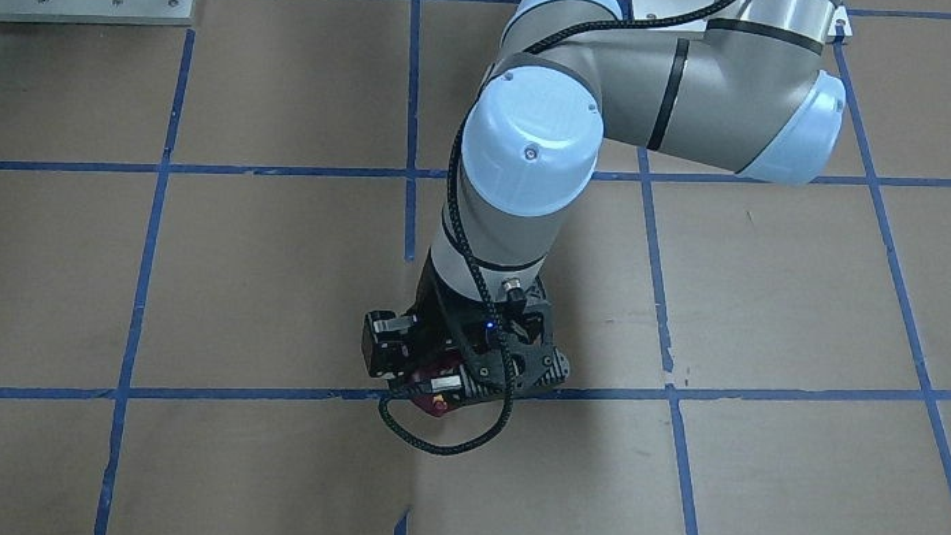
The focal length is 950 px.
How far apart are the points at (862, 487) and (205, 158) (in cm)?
69.7
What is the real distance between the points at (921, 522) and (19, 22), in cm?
103.0
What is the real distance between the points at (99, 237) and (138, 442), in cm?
21.4
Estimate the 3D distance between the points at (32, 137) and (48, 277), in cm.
16.8
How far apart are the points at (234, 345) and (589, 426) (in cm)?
32.9
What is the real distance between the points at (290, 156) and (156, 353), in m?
0.242
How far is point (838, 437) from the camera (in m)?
0.855
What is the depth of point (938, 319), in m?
0.912
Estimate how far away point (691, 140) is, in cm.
60.5
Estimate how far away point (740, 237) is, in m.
0.948
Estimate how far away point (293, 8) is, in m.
1.075
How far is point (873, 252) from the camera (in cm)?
95.0
